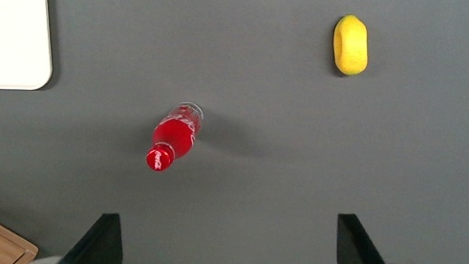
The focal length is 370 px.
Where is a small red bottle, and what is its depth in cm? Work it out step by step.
Location: (174, 135)
Endpoints: (159, 122), (187, 150)
Size in pixels = sqrt((187 - 159)^2 + (150 - 122)^2) = 40 px
Physical size: about 5.0 cm
Depth = focal length * physical size / size in pixels = 370 * 5.0 / 40 = 46.2 cm
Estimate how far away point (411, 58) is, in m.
0.566
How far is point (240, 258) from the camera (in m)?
0.631
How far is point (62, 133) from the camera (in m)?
0.593
